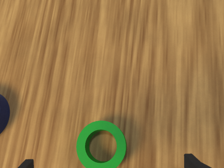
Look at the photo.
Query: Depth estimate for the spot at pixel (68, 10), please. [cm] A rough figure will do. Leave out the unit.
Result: 27
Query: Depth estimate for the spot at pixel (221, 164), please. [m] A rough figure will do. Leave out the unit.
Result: 0.20
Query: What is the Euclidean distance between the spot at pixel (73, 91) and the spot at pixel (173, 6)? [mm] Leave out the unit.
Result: 164
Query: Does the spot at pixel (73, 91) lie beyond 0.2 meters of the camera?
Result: Yes.
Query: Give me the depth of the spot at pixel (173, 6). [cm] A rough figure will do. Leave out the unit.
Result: 26
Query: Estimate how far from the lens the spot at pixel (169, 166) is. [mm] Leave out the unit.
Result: 207
